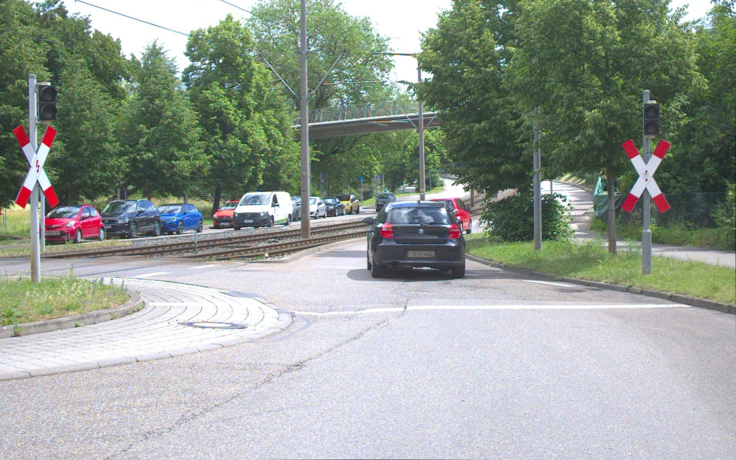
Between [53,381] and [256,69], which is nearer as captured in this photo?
[53,381]

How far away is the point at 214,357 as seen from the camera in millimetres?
12581

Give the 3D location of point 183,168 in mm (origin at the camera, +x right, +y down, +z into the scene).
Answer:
(-9442, -2914, 68262)

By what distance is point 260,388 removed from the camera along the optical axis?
1056cm

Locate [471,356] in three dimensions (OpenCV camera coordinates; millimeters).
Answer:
(1037, 1274, 12845)

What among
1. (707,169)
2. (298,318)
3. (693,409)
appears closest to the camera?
(693,409)

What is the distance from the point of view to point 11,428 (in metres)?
8.67

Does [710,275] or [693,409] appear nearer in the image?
[693,409]

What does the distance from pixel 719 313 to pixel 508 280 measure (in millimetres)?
5792

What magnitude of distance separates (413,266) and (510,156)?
41.1ft

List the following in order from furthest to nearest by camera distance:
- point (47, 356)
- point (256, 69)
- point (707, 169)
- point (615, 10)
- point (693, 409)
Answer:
point (256, 69), point (707, 169), point (615, 10), point (47, 356), point (693, 409)

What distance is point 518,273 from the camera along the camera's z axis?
26498 mm

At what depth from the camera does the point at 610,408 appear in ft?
32.3

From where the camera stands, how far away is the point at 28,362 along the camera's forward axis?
11.6m

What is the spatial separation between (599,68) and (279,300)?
1163 cm

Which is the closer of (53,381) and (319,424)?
(319,424)

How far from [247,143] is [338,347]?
213 ft

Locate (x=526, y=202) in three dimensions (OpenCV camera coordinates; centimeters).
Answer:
(432, -60, 3521)

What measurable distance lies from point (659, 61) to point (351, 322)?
36.6 ft

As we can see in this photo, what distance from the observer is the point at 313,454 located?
8032mm

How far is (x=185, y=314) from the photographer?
16320 mm

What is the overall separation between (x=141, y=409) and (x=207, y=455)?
1784mm

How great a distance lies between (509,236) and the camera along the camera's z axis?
36.2 meters
